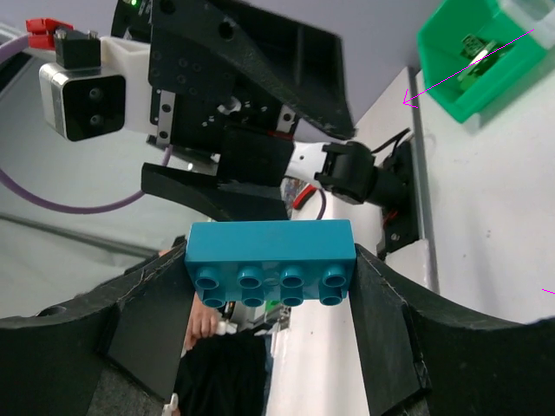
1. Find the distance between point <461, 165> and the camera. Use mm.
469 mm.
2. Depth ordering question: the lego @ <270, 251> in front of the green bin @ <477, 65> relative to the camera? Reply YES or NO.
YES.
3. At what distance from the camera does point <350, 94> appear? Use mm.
786 mm.
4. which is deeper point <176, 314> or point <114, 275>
Point <114, 275>.
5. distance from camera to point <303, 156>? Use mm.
531 mm.
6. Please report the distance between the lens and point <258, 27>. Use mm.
182 mm.
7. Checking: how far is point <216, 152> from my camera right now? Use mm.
249 mm.
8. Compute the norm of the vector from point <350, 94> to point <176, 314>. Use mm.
757 mm.
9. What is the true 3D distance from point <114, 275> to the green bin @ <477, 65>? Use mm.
2436 mm.
